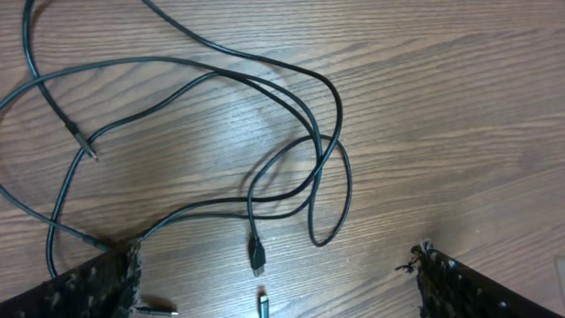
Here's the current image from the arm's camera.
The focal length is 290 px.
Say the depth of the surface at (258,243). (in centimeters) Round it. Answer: 31 cm
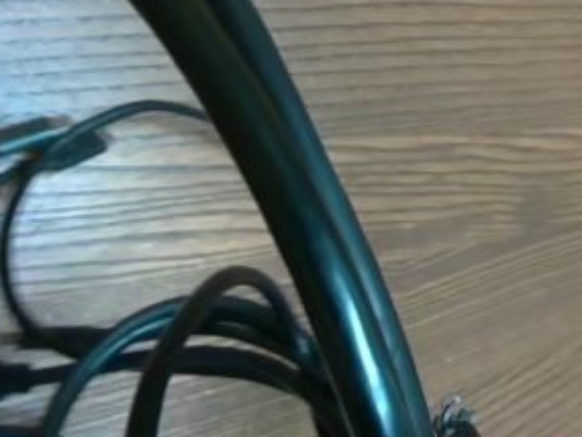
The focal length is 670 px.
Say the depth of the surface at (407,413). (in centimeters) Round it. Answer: 6 cm
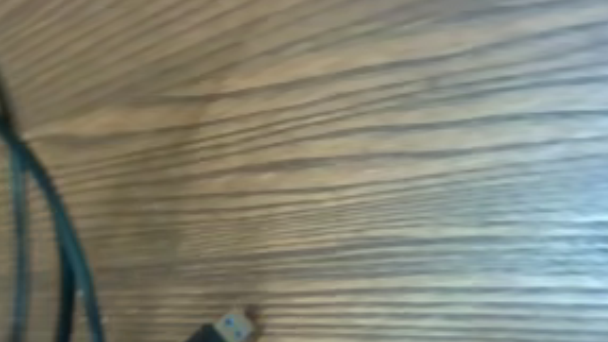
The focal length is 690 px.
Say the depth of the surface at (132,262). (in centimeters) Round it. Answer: 30 cm
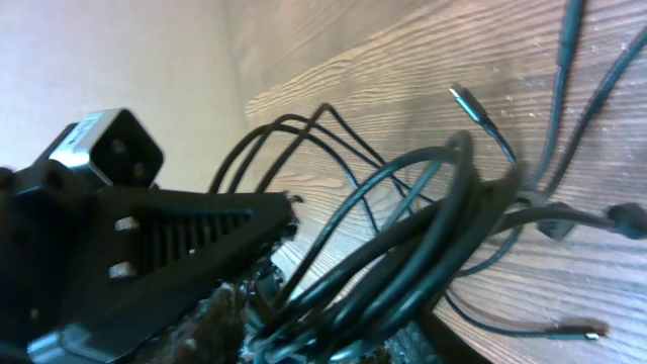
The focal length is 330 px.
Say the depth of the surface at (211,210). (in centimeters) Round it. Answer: 13 cm
